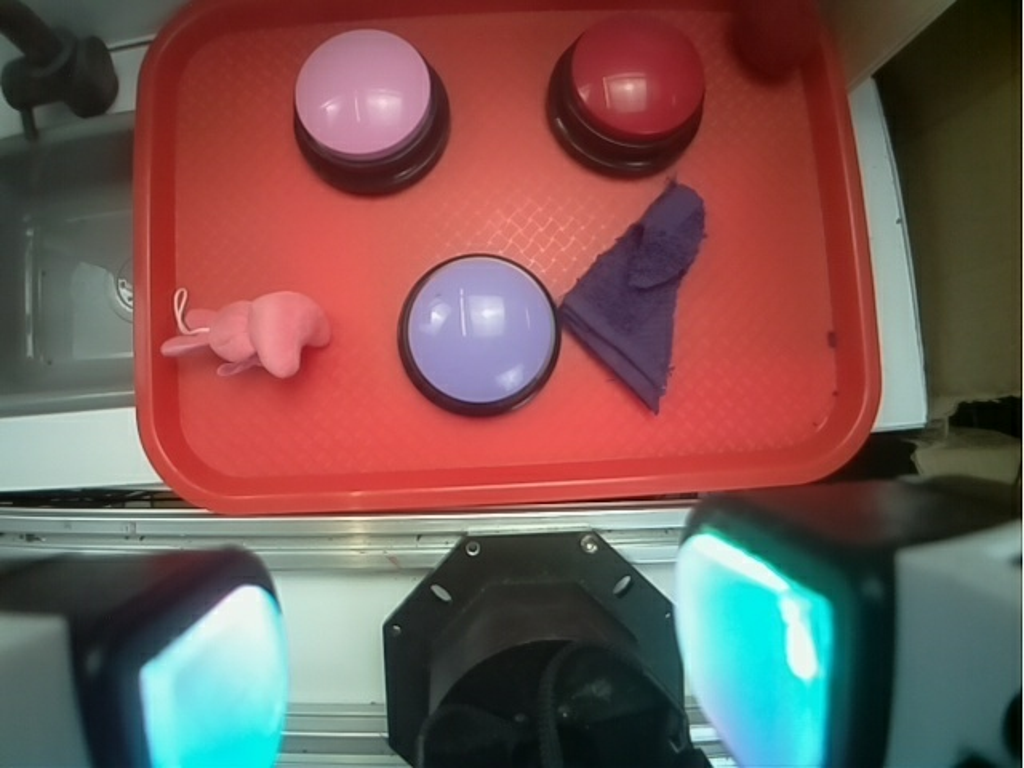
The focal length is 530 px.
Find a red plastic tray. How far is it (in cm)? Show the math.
Pixel: (770, 404)
Edges: (136, 258), (866, 248)
Span in the image = √((866 - 136)² + (258 - 248)²) = 730 px
Physical span ≈ 40.8 cm
Depth = focal length × physical span / span in the image = 530 × 40.8 / 730 = 29.6 cm
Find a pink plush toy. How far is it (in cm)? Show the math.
Pixel: (264, 332)
Edges: (245, 369), (247, 302)
Span in the image = √((247 - 245)² + (369 - 302)²) = 67 px
Physical span ≈ 3.4 cm
Depth = focal length × physical span / span in the image = 530 × 3.4 / 67 = 26.9 cm
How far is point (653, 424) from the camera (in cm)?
29.1
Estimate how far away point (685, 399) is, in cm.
29.2
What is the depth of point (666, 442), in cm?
29.1
